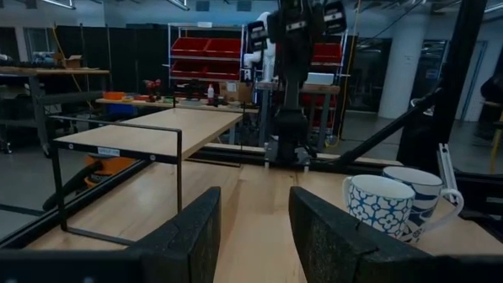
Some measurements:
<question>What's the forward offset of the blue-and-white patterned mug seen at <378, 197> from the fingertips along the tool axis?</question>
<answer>approximately 22.2 cm</answer>
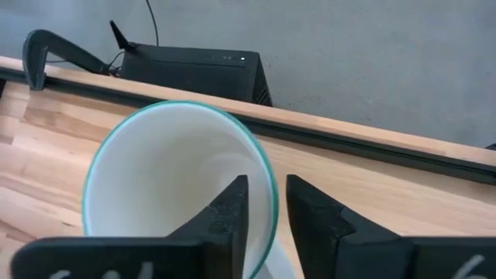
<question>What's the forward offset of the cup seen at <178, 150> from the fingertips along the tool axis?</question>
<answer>approximately 3.5 cm</answer>
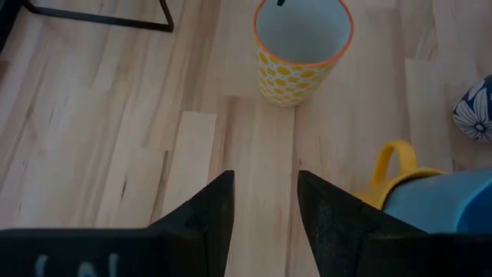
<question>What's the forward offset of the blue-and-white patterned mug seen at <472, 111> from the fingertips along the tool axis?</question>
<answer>approximately 17.0 cm</answer>
